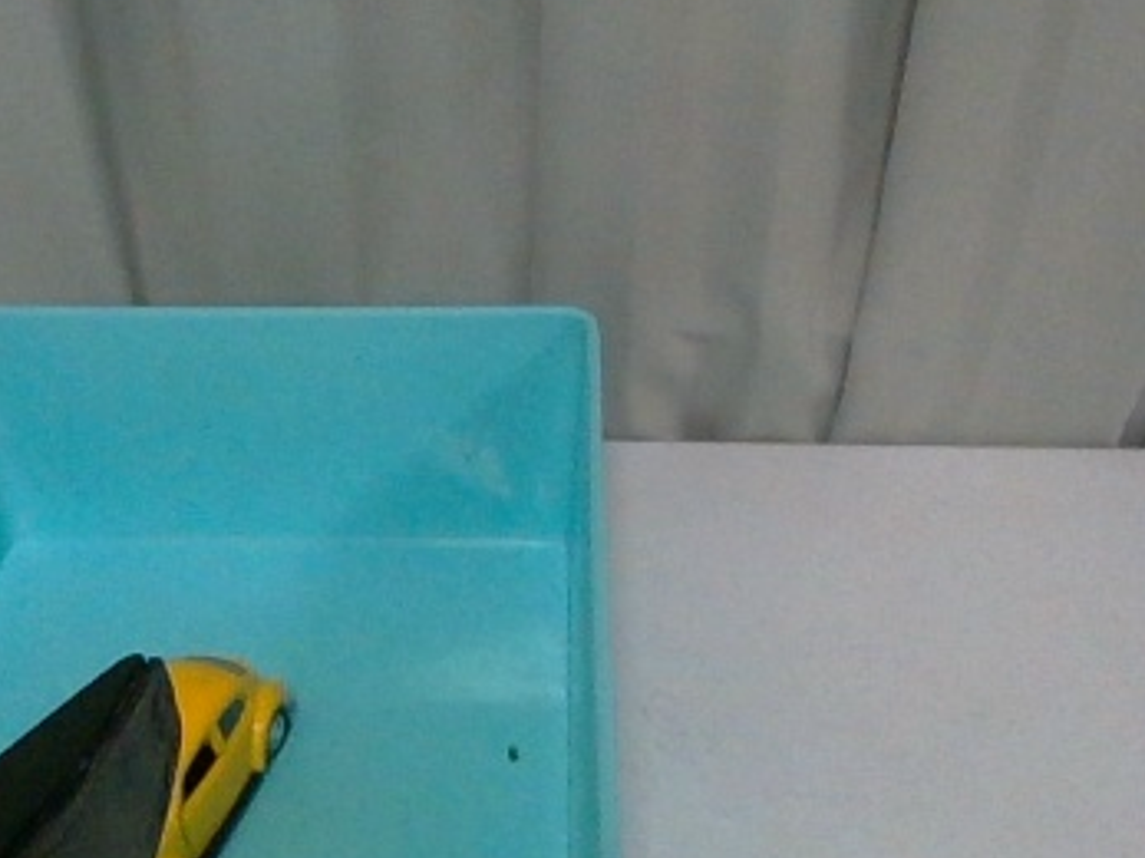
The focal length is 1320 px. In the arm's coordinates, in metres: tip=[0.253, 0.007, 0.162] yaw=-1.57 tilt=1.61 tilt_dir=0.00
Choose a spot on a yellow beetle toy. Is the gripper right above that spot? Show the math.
Yellow beetle toy: pixel (212, 770)
Where the gripper would land: below the picture
Offset right in the picture ~ -0.102 m
Offset up in the picture ~ 0.194 m
Picture right, in the arm's axes = (cos(yaw), sin(yaw)) = (cos(-1.57), sin(-1.57)) = (0.001, -1.000)
Picture up, in the arm's axes = (-sin(yaw), cos(yaw)) = (1.000, 0.001)
Move = offset right * picture right + offset up * picture up = -0.102 * (0.001, -1.000) + 0.194 * (1.000, 0.001) = (0.194, 0.102) m
Target = tip + move = (0.253, 0.007) + (0.194, 0.102) = (0.447, 0.109) m
Length of the move = sqrt(0.194**2 + 0.102**2) = 0.219 m
Lined up (within 0.02 m)? 0.219 >= 0.02, so no
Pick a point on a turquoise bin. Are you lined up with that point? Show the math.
Turquoise bin: pixel (506, 354)
Where the gripper would land: below the picture
Offset right in the picture ~ -0.025 m
Offset up in the picture ~ 0.325 m
Picture right, in the arm's axes = (cos(yaw), sin(yaw)) = (cos(-1.57), sin(-1.57)) = (0.001, -1.000)
Picture up, in the arm's axes = (-sin(yaw), cos(yaw)) = (1.000, 0.001)
Move = offset right * picture right + offset up * picture up = -0.025 * (0.001, -1.000) + 0.325 * (1.000, 0.001) = (0.325, 0.025) m
Target = tip + move = (0.253, 0.007) + (0.325, 0.025) = (0.578, 0.032) m
Length of the move = sqrt(0.325**2 + 0.025**2) = 0.326 m
Lined up (within 0.02 m)? 0.326 >= 0.02, so no
